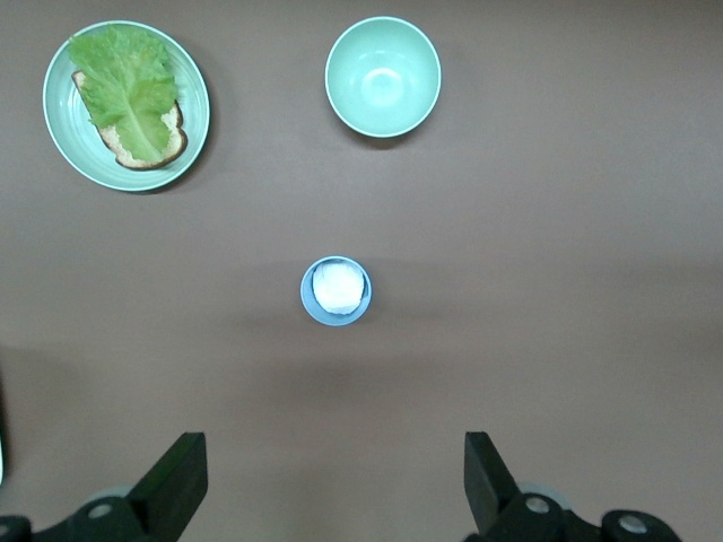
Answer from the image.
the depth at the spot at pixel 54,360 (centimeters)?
Around 59.1 centimeters
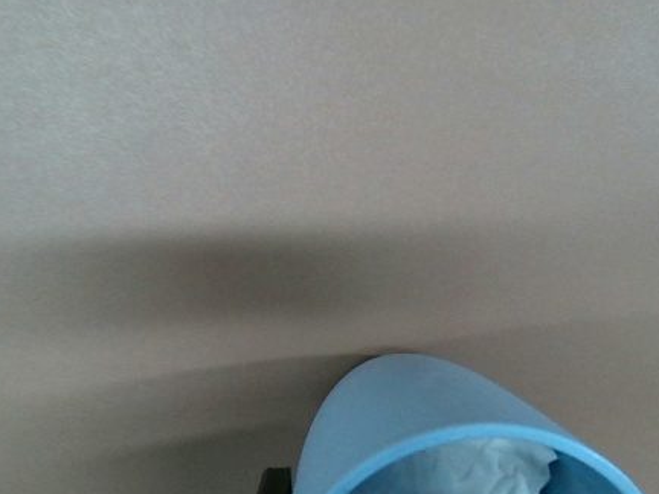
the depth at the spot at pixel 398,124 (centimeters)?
Around 19.7 centimeters
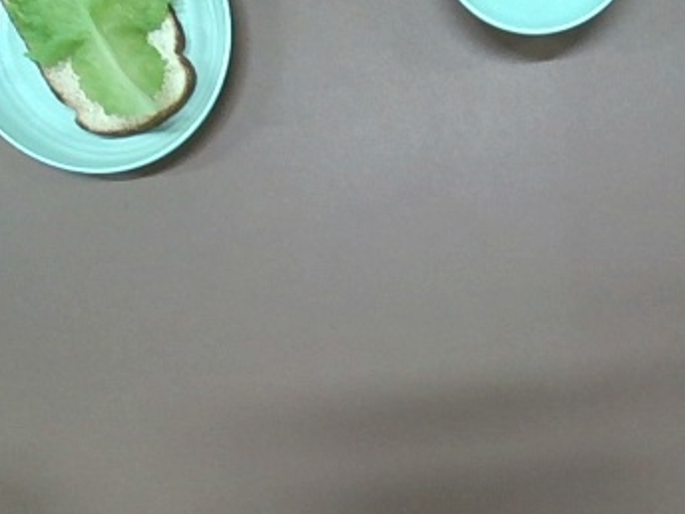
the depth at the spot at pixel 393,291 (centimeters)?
Around 57.5 centimeters
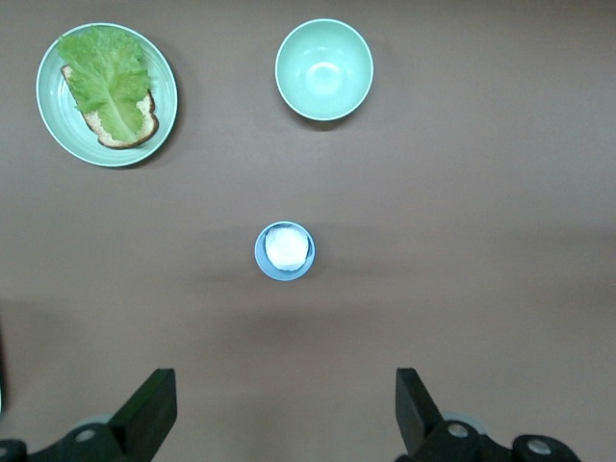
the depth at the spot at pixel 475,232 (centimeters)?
Around 59.4 centimeters
